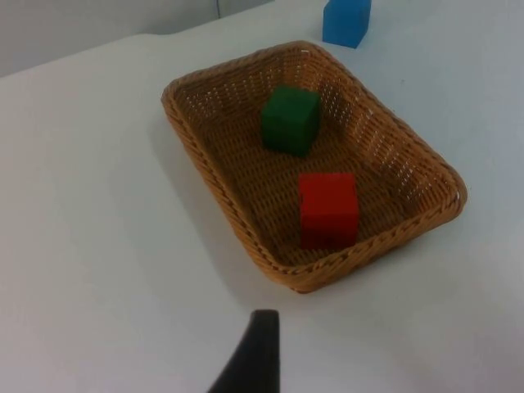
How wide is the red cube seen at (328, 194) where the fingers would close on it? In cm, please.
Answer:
Around 4.8 centimetres
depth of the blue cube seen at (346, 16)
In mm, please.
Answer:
Around 650 millimetres
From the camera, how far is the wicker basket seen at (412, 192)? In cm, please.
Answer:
Around 47.6 centimetres
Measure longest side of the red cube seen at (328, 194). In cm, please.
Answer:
Around 6.7 centimetres
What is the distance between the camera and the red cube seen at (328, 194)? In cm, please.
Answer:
Around 43.4 centimetres
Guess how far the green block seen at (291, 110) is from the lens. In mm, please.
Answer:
Around 509 millimetres
